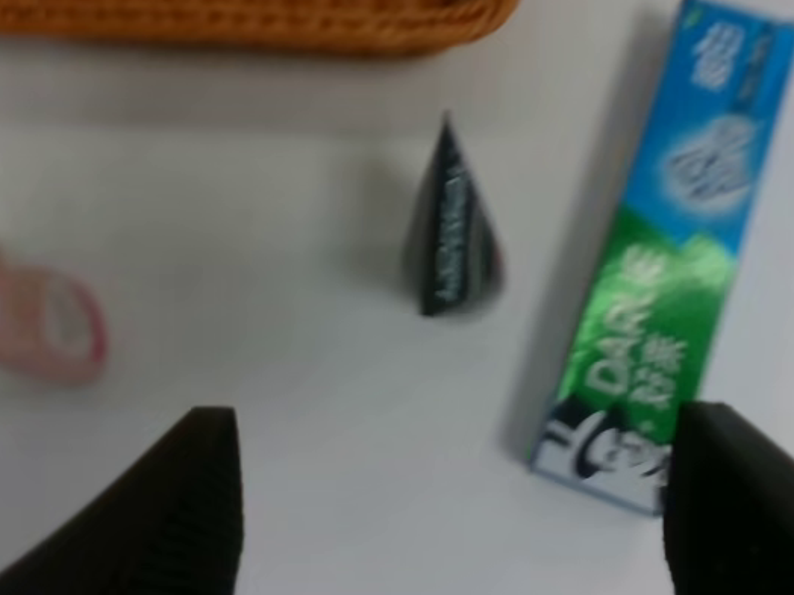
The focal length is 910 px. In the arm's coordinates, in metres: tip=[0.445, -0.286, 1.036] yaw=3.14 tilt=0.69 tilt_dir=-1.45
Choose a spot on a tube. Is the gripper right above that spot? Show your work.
Tube: at (455, 230)
Going straight down, the gripper lands at: (512, 507)
Gap right in the picture: about -0.016 m
Gap up in the picture: about 0.098 m
Picture right, in the arm's axes = (cos(yaw), sin(yaw)) = (cos(3.14), sin(3.14)) = (-1.000, 0.002)
Picture up, in the arm's axes = (-sin(yaw), cos(yaw)) = (-0.002, -1.000)
Move = gap right * picture right + gap up * picture up = -0.016 * (-1.000, 0.002) + 0.098 * (-0.002, -1.000) = (0.016, -0.098) m
Target = tip + move = (0.445, -0.286) + (0.016, -0.098) = (0.461, -0.384) m
Distance to move = sqrt(0.016^2 + (-0.098)^2) = 0.099 m
Lined up (within 0.02 m)? 0.099 >= 0.02, so no
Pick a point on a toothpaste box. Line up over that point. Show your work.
Toothpaste box: at (668, 247)
Going straight down, the gripper lands at: (512, 507)
Gap right in the picture: about 0.071 m
Gap up in the picture: about 0.106 m
Picture right, in the arm's axes = (cos(yaw), sin(yaw)) = (cos(3.14), sin(3.14)) = (-1.000, 0.002)
Picture up, in the arm's axes = (-sin(yaw), cos(yaw)) = (-0.002, -1.000)
Move = gap right * picture right + gap up * picture up = 0.071 * (-1.000, 0.002) + 0.106 * (-0.002, -1.000) = (-0.071, -0.106) m
Target = tip + move = (0.445, -0.286) + (-0.071, -0.106) = (0.374, -0.392) m
Distance to move = sqrt((-0.071)^2 + (-0.106)^2) = 0.128 m
Lined up before moving (within 0.02 m)? 0.128 >= 0.02, so no
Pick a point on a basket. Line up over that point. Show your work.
Basket: at (252, 21)
Going straight down, the gripper lands at: (512, 507)
Gap right in the picture: about -0.098 m
Gap up in the picture: about 0.193 m
Picture right, in the arm's axes = (cos(yaw), sin(yaw)) = (cos(3.14), sin(3.14)) = (-1.000, 0.002)
Picture up, in the arm's axes = (-sin(yaw), cos(yaw)) = (-0.002, -1.000)
Move = gap right * picture right + gap up * picture up = -0.098 * (-1.000, 0.002) + 0.193 * (-0.002, -1.000) = (0.098, -0.193) m
Target = tip + move = (0.445, -0.286) + (0.098, -0.193) = (0.543, -0.479) m
Distance to move = sqrt(0.098^2 + (-0.193)^2) = 0.216 m
Lined up before moving (within 0.02 m)? 0.216 >= 0.02, so no
